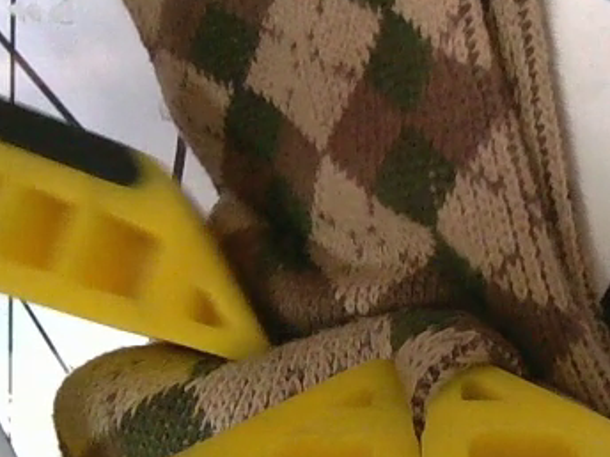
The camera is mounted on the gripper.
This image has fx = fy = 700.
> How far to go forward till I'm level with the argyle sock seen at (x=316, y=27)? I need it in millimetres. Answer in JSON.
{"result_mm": 35}
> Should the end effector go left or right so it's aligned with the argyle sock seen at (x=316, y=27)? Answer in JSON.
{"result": "left"}
